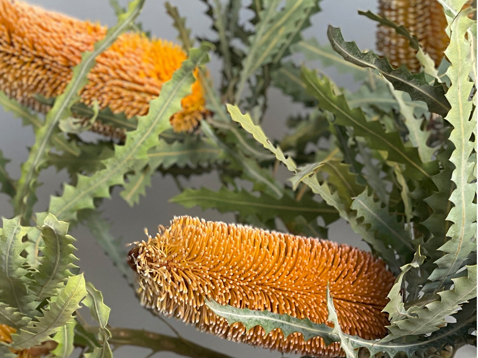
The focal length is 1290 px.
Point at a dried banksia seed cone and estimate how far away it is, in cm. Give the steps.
Position in the image: (260, 282)
Edges: (130, 261), (387, 301)
Size in the image = √((387 - 130)² + (301 - 261)²) = 260 px
Actual size ≈ 16.2 cm
Depth = focal length · actual size / size in the image = 1290 · 16.2 / 260 = 80.4 cm
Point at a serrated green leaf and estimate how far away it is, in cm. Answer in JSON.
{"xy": [65, 108], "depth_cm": 90.4}
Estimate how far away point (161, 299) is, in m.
0.793
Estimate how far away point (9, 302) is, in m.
0.848
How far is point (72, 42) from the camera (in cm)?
93.1
